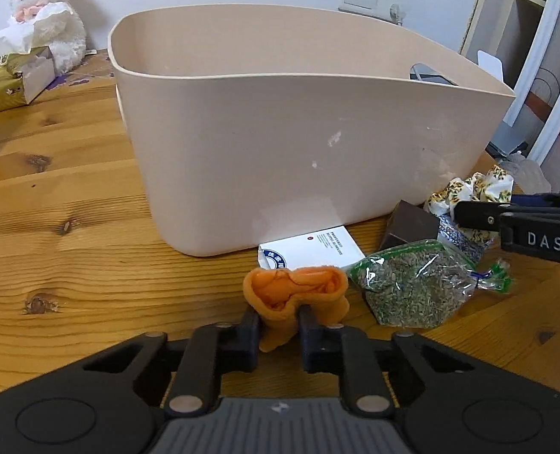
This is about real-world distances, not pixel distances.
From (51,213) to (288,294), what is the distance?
19.1 centimetres

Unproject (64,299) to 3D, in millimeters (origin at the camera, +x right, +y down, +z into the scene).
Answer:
(-129, 43, 156)

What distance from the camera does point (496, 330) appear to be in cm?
17.7

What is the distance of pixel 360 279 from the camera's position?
176mm

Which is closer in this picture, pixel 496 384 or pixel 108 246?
pixel 496 384

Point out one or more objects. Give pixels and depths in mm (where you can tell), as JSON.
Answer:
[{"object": "dark brown box", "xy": [410, 225], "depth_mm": 192}, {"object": "plush lamb", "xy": [49, 12]}, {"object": "white box", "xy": [312, 251], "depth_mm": 189}, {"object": "orange sock", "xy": [296, 298], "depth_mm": 143}, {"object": "beige bin", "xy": [301, 144], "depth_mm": 139}, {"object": "wooden table", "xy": [66, 255], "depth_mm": 176}]

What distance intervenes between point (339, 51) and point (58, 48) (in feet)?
1.42

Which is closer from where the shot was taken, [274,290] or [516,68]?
[274,290]

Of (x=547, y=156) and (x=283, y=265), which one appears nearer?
(x=283, y=265)

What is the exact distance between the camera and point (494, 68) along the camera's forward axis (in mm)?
502

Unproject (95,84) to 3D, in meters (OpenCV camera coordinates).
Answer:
(-0.259, -0.202, 0.361)

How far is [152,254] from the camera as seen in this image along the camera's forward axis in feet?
0.62

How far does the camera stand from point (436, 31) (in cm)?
62.9

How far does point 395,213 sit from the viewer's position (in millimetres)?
199

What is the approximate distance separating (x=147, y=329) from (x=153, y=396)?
0.295 ft

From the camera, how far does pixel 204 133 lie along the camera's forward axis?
118 mm

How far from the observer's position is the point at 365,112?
5.35 inches

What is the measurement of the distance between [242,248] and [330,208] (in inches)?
2.29
